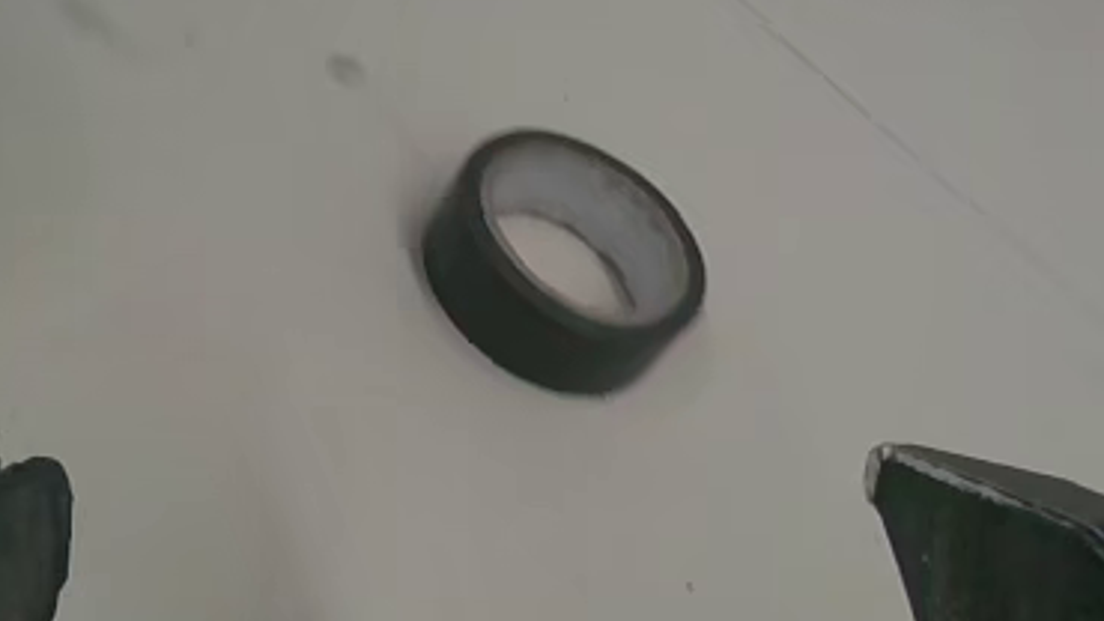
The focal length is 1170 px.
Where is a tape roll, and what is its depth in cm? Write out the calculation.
Location: (559, 180)
Opposite edges: (462, 164), (654, 356)
Apparent size = √((654 - 462)² + (356 - 164)²) = 272 px
Physical size ≈ 4.6 cm
Depth = focal length · physical size / apparent size = 1170 · 4.6 / 272 = 19.8 cm
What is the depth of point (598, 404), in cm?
19.1
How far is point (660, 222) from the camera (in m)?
0.21
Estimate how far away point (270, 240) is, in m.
0.18
